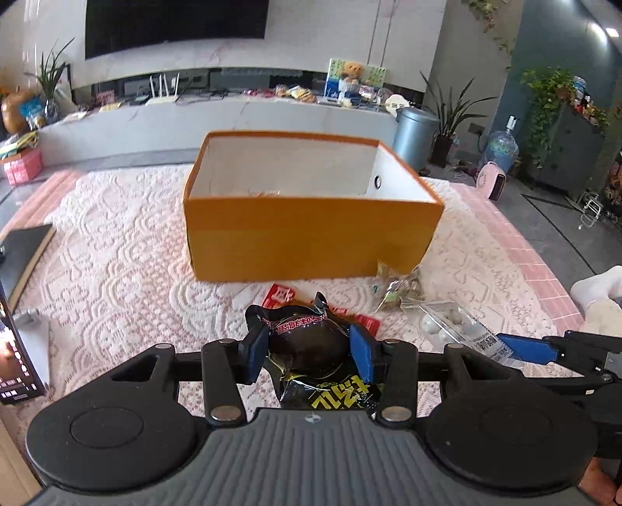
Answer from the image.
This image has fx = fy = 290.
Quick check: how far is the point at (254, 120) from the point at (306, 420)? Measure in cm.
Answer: 174.2 centimetres
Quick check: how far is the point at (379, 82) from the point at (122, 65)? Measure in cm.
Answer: 174.7 centimetres
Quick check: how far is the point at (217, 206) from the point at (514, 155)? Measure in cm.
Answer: 252.8 centimetres
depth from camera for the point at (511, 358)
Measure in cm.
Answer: 17.3 centimetres
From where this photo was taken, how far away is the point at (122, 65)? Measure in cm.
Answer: 125.8 centimetres
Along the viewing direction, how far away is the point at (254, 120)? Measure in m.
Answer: 1.538 metres
